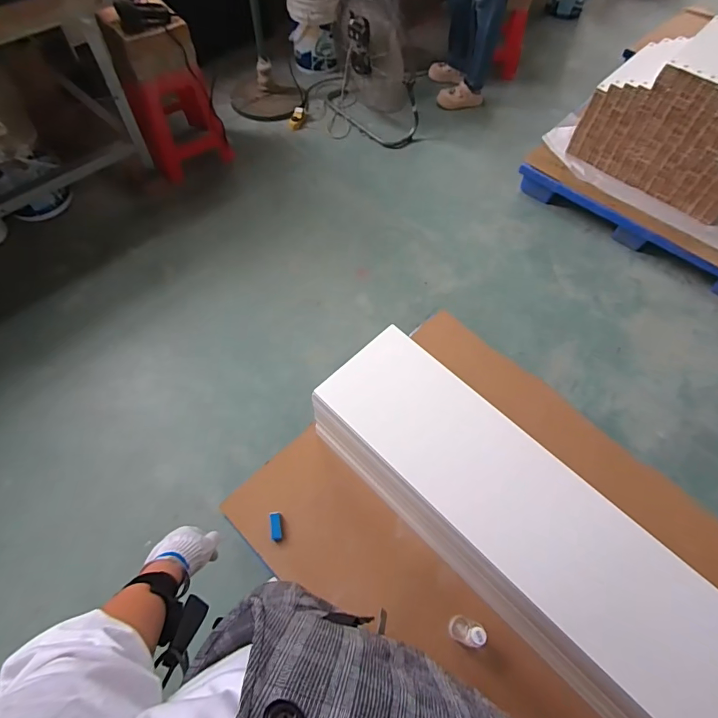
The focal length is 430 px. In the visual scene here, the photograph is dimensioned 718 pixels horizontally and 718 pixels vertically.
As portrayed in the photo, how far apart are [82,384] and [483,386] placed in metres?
1.428

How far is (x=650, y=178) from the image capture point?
6.645 ft

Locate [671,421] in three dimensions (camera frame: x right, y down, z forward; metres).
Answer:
(1.174, 0.236, 1.603)

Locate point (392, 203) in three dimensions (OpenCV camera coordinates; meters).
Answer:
(0.166, -0.770, 2.114)

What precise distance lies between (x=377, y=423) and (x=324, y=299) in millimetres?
797

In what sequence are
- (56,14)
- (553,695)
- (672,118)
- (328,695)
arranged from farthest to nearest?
(672,118)
(56,14)
(553,695)
(328,695)

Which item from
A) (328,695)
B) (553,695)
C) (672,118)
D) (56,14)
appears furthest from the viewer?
(672,118)

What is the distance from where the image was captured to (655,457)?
5.123 feet

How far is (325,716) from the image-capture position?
236 mm

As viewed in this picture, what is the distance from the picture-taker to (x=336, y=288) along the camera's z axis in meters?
1.806

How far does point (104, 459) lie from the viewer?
144.9cm

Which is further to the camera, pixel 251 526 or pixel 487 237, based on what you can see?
pixel 487 237

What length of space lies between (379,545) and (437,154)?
1.984m

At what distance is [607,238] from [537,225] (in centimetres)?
33.4

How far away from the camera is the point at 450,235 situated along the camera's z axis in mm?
2067

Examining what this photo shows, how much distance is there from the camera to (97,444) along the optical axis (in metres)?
1.468

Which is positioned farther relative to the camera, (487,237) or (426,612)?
(487,237)

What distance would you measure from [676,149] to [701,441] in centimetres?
128.1

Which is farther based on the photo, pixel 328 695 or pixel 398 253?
pixel 398 253

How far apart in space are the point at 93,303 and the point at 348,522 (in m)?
1.322

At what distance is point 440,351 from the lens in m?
1.515

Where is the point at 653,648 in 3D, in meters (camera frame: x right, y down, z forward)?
(0.607, 0.596, 0.880)

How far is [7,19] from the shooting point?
129.8cm
